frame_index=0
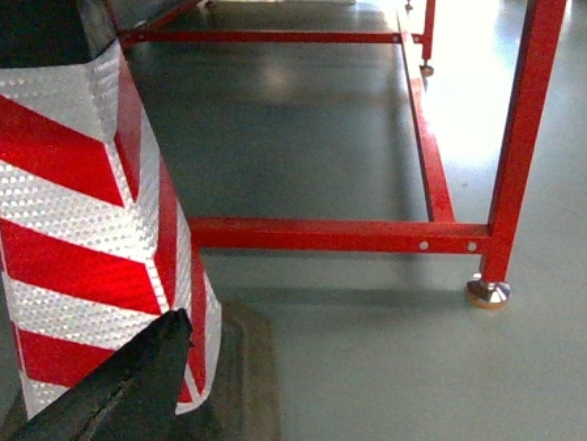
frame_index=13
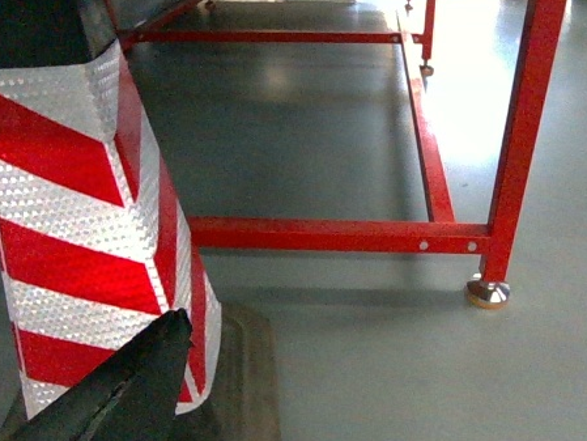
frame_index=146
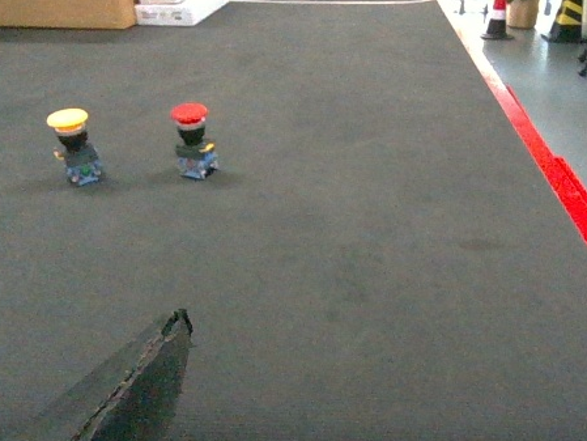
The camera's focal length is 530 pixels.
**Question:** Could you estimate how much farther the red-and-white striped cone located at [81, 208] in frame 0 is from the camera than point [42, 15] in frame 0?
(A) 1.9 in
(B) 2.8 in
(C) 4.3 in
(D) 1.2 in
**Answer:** B

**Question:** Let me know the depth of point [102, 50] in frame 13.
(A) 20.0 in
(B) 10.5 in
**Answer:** A

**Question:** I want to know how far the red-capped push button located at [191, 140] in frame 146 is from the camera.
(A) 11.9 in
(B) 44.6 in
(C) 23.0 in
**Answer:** C

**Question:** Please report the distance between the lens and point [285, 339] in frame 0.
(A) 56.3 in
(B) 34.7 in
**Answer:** B

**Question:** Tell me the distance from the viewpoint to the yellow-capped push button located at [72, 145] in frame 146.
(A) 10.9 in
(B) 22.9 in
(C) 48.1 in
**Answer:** B

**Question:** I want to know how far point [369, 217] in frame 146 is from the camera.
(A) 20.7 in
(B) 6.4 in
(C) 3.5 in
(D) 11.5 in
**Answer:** A

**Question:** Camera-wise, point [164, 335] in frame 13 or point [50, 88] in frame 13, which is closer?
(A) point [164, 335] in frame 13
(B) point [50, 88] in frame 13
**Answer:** A

